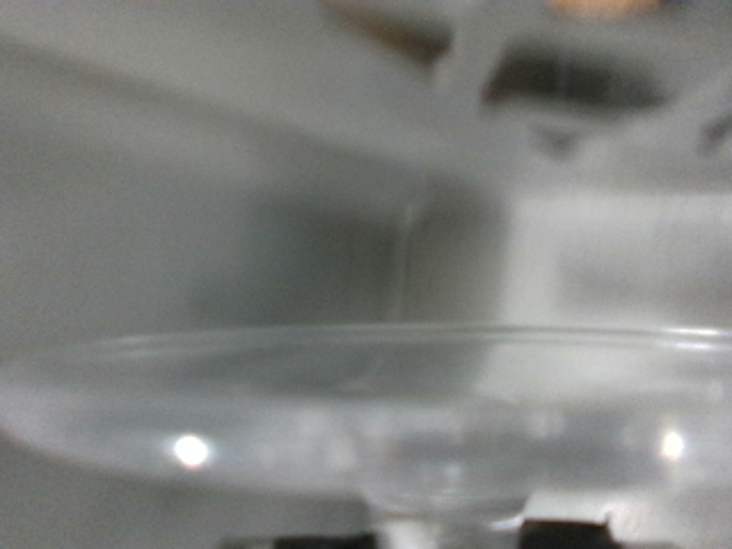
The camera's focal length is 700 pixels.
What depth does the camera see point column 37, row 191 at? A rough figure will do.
About 9cm

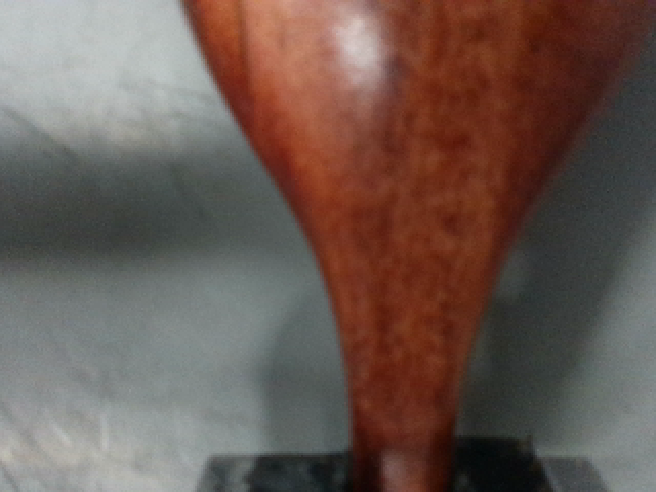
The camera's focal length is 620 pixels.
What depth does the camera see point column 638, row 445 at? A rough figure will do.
About 8cm

